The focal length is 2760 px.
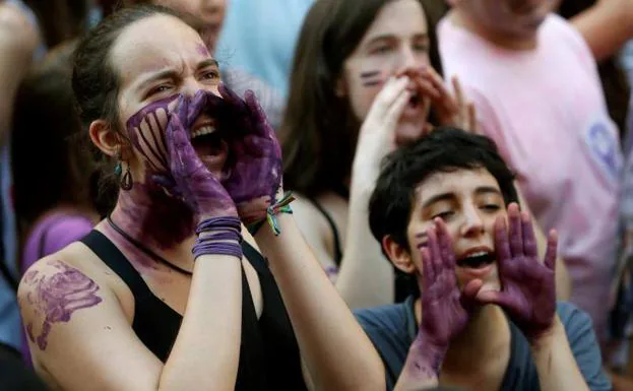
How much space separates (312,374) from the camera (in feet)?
16.7

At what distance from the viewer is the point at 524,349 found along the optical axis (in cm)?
595

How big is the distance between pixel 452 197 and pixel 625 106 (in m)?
3.21

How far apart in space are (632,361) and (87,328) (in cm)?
544

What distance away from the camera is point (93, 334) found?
4.65m

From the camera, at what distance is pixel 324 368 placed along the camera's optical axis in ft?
16.6

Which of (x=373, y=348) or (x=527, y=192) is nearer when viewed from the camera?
(x=373, y=348)

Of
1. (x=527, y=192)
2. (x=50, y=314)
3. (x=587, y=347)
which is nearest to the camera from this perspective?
(x=50, y=314)

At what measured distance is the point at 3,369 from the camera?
3119 mm

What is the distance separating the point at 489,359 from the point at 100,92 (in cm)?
122

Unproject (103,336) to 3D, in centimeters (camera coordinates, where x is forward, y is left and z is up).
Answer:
(464, 36, -24)

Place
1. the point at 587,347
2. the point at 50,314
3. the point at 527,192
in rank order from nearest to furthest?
1. the point at 50,314
2. the point at 587,347
3. the point at 527,192

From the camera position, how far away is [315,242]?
6.88m

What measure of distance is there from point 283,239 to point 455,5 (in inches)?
129

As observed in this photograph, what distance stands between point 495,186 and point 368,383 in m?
1.14

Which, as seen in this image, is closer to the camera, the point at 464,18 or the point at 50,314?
the point at 50,314

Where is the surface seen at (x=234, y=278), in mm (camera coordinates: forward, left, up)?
(4676, 140, -141)

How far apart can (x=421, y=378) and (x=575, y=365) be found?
42cm

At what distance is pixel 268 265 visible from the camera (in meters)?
5.23

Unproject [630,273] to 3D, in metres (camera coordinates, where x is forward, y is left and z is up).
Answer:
(8.59, -0.98, -0.24)

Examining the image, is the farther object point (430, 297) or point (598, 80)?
point (598, 80)

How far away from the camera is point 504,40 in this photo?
319 inches

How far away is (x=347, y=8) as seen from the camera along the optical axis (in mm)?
7355
